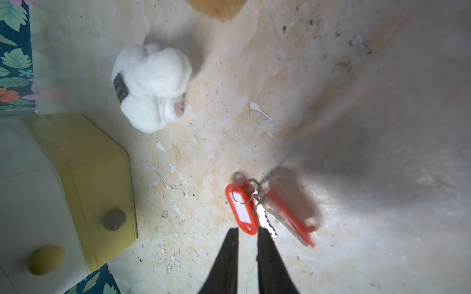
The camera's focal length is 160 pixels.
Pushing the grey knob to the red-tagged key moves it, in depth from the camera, closer
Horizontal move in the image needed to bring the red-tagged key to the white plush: left.
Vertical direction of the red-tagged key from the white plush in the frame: down
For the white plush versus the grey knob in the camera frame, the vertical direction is up.
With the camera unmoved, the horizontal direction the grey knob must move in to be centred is right.
